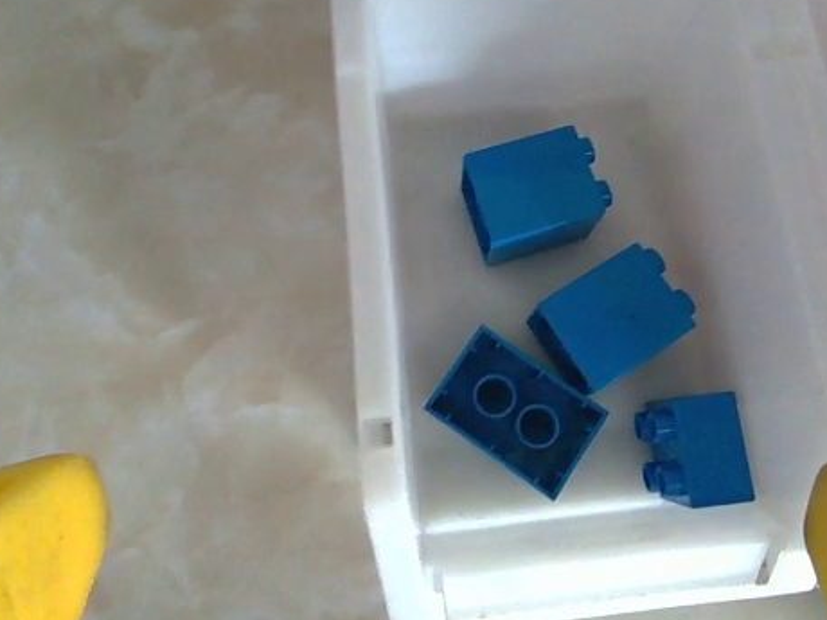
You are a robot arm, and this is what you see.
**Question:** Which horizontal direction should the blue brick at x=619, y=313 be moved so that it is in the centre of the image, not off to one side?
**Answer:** left

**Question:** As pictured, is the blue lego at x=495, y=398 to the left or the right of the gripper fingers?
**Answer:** right

